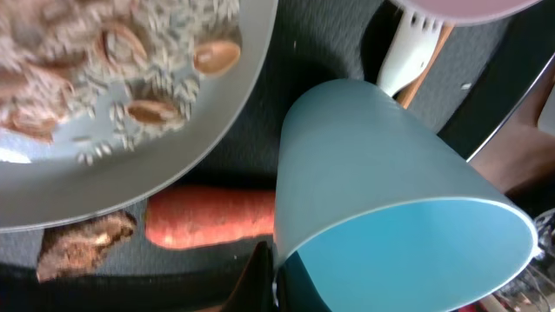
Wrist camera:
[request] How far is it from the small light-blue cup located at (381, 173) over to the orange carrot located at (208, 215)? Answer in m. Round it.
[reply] Approximately 0.09 m.
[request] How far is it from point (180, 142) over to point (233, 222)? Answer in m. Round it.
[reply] Approximately 0.05 m.
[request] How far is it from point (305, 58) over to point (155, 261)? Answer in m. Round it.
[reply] Approximately 0.16 m.
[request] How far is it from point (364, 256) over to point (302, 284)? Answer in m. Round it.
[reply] Approximately 0.07 m.
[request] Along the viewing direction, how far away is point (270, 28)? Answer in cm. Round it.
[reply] Approximately 10 cm.
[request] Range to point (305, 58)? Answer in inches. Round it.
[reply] Approximately 5 in.
